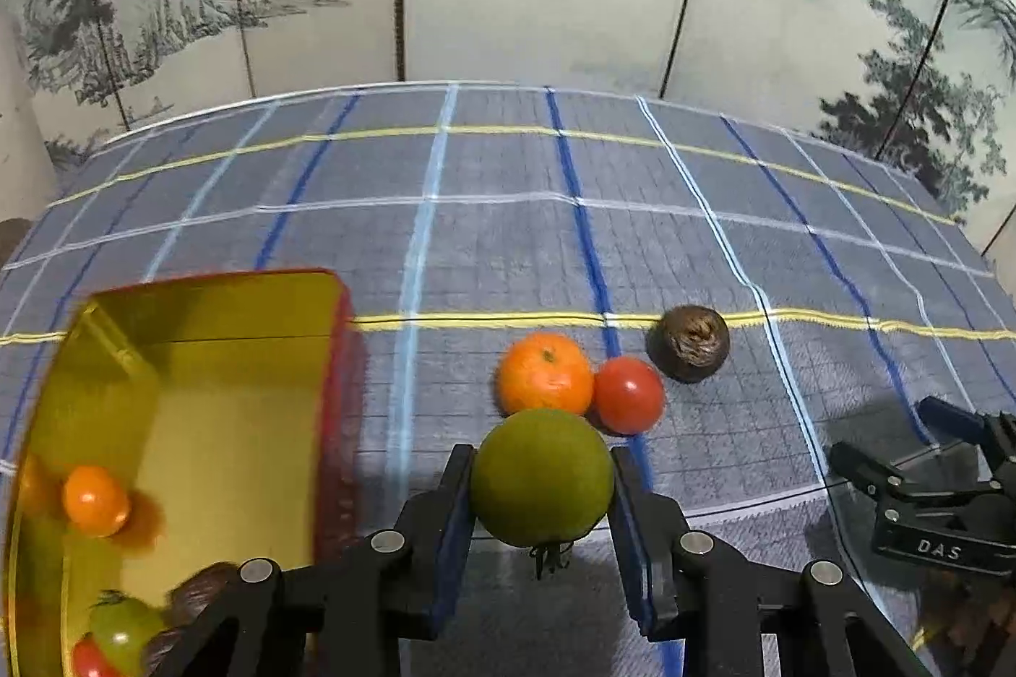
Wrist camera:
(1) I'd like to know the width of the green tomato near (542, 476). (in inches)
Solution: 1.3 in
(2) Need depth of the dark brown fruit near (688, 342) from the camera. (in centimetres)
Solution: 20.5 cm
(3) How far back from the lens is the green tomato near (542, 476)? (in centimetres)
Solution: 9.4 cm
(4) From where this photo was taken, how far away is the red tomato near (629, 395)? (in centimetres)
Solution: 17.6 cm
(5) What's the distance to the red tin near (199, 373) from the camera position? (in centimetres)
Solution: 18.2 cm
